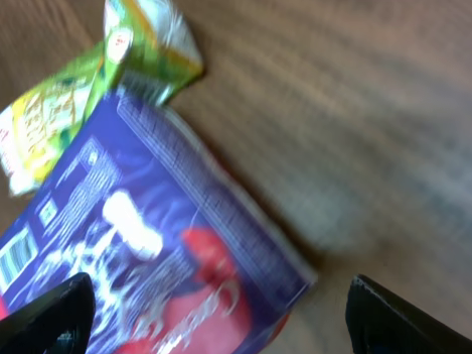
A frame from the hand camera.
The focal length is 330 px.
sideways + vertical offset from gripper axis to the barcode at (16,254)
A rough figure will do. left by 9 centimetres and down by 3 centimetres
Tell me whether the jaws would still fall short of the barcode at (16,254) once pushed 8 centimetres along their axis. nope
